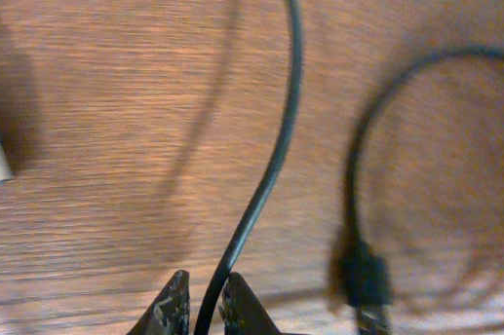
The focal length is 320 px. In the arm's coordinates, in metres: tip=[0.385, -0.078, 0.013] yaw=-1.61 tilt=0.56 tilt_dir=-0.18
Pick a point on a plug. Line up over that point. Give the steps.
Plug: pixel (362, 266)
Spot straight below the gripper: (205, 271)
Offset right in the picture: about 0.061 m
Offset up in the picture: about 0.002 m
Picture right, in the arm's axes = (cos(yaw), sin(yaw)) = (cos(-1.61), sin(-1.61)) = (-0.039, -0.999)
Picture up, in the arm's axes = (-sin(yaw), cos(yaw)) = (0.999, -0.039)
Move = offset right * picture right + offset up * picture up = 0.061 * (-0.039, -0.999) + 0.002 * (0.999, -0.039) = (0.000, -0.061) m
New position = tip + move = (0.385, -0.078) + (0.000, -0.061) = (0.385, -0.139) m
Length of the move = sqrt(0.000^2 + (-0.061)^2) = 0.061 m
Lined up before moving (within 0.02 m)? 0.061 >= 0.02, so no
